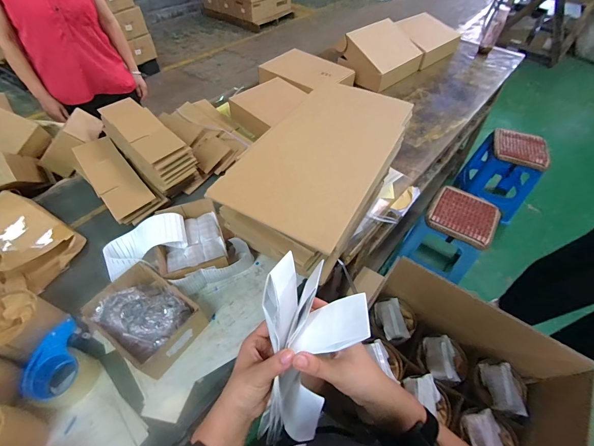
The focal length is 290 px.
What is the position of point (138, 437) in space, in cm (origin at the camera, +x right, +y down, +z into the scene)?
(-29.4, 39.8, 53.9)

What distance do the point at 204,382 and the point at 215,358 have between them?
0.05 m

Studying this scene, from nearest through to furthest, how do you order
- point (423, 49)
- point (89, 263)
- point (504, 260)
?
1. point (89, 263)
2. point (423, 49)
3. point (504, 260)

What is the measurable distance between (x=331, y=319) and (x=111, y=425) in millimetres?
513

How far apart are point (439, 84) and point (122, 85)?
4.869ft

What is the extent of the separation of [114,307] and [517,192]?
81.36 inches

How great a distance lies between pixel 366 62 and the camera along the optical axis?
1.26 meters

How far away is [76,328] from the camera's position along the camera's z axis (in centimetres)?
61.3

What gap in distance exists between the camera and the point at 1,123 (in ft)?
2.99

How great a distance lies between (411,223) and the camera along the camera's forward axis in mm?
1581

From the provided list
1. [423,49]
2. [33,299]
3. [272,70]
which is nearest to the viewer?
[33,299]

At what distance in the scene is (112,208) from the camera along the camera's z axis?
79.2 centimetres

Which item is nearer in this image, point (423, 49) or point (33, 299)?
point (33, 299)

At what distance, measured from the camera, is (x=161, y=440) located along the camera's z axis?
1.769ft

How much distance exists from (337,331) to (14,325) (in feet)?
2.15

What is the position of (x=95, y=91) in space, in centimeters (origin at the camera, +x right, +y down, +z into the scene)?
(-89.1, -58.1, 128.7)

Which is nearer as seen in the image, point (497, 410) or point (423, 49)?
point (497, 410)

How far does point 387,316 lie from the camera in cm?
75.5

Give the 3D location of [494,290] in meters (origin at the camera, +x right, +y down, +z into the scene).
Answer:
(0.987, 0.336, 1.458)

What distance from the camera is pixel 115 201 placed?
2.630 feet

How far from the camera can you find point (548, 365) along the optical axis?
2.035 ft

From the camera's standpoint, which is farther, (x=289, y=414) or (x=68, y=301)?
(x=68, y=301)

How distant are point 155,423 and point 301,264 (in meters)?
0.41
